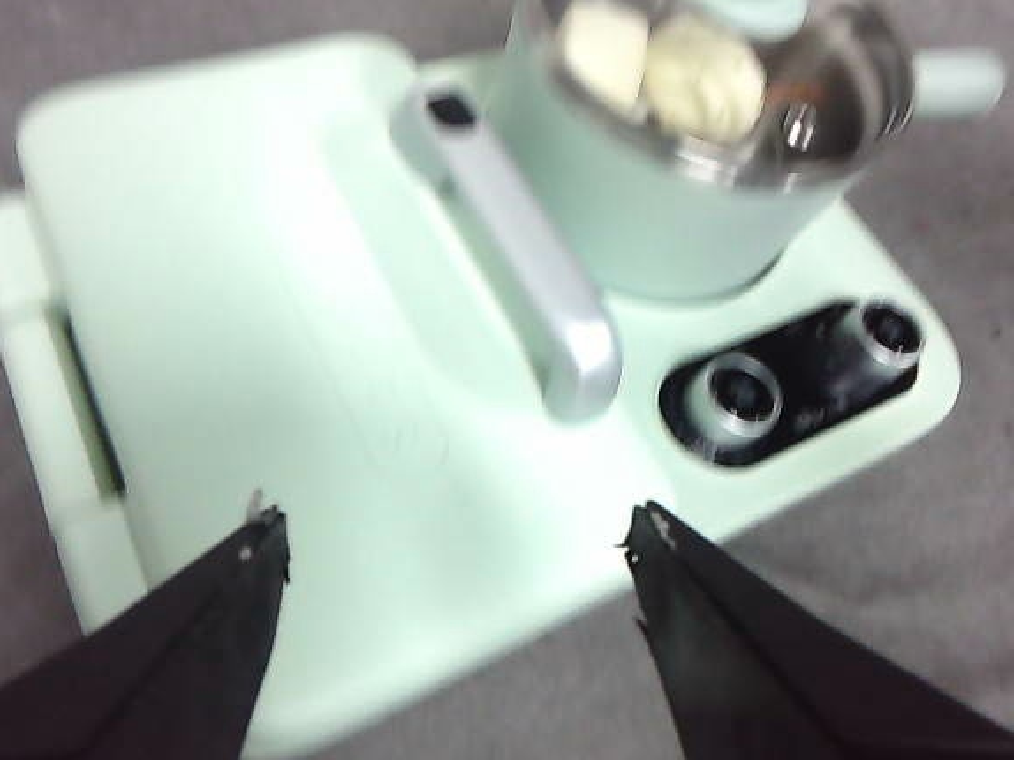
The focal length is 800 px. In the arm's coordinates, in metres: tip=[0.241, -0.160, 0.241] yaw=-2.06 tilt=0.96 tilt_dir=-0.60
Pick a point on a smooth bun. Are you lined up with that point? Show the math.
Smooth bun: at (605, 53)
Going straight down, the gripper lands at: (394, 697)
Offset right in the picture ≈ 0.069 m
Offset up in the picture ≈ 0.229 m
Picture right, in the arm's axes = (cos(yaw), sin(yaw)) = (cos(-2.06), sin(-2.06)) = (-0.470, -0.883)
Picture up, in the arm's axes = (-sin(yaw), cos(yaw)) = (0.883, -0.470)
Move = offset right × picture right + offset up × picture up = 0.069 × (-0.470, -0.883) + 0.229 × (0.883, -0.470) = (0.170, -0.169) m
Target = tip + move = (0.241, -0.160) + (0.170, -0.169) = (0.411, -0.329) m
Distance to move = √(0.170² + (-0.169)²) = 0.240 m
Lined up (within 0.02 m)? 0.240 ≥ 0.02, so no
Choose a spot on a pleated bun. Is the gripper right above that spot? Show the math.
Pleated bun: at (702, 82)
Going straight down, the gripper lands at: (394, 697)
Offset right in the picture ≈ 0.112 m
Offset up in the picture ≈ 0.230 m
Picture right, in the arm's axes = (cos(yaw), sin(yaw)) = (cos(-2.06), sin(-2.06)) = (-0.470, -0.883)
Picture up, in the arm's axes = (-sin(yaw), cos(yaw)) = (0.883, -0.470)
Move = offset right × picture right + offset up × picture up = 0.112 × (-0.470, -0.883) + 0.230 × (0.883, -0.470) = (0.150, -0.207) m
Target = tip + move = (0.241, -0.160) + (0.150, -0.207) = (0.391, -0.367) m
Distance to move = √(0.150² + (-0.207)²) = 0.256 m
Lined up (within 0.02 m)? 0.256 ≥ 0.02, so no
